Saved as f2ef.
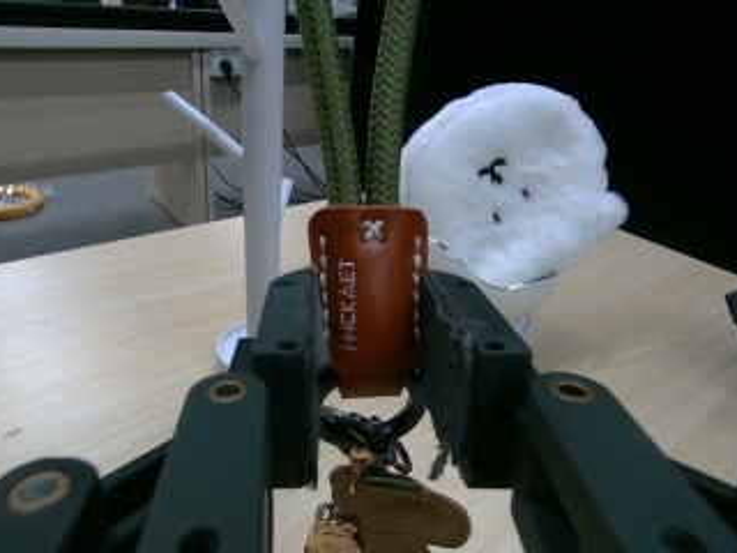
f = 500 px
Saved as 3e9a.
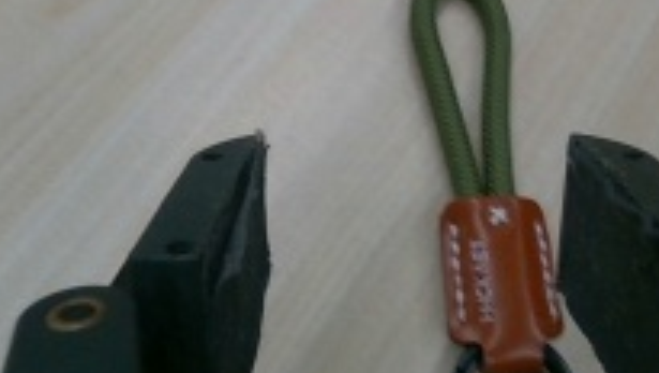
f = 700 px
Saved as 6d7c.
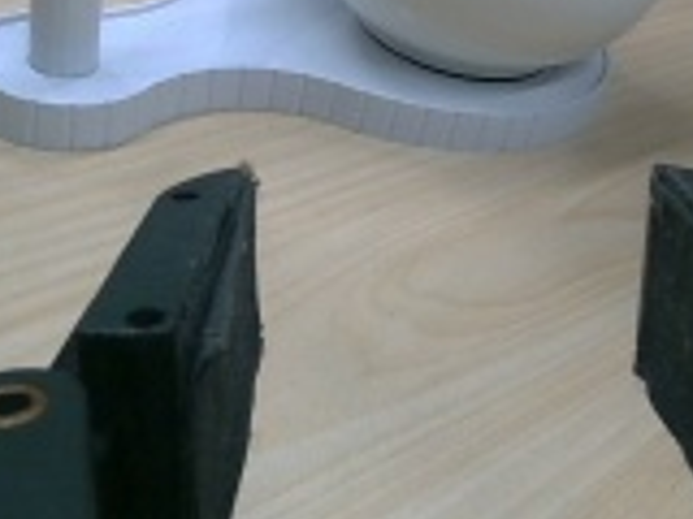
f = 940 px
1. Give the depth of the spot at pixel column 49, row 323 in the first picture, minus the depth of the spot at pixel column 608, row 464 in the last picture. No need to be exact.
112mm.
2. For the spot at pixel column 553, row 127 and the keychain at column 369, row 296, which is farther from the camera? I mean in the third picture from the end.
The spot at pixel column 553, row 127.
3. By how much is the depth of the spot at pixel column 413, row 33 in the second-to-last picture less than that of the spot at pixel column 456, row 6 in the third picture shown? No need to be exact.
109mm.
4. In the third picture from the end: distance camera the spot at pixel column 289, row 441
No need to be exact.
78mm.
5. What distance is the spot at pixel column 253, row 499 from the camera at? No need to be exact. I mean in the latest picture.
190mm.
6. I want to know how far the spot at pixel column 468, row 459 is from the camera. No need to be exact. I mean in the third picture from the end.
82mm.
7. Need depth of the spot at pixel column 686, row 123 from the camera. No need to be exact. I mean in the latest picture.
367mm.
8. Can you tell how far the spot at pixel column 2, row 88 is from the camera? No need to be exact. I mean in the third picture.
258mm.
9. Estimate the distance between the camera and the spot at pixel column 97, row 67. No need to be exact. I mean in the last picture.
278mm.
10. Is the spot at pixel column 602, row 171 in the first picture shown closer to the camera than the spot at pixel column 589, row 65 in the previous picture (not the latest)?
Nope.
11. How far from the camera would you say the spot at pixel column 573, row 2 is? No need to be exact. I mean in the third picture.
279mm.
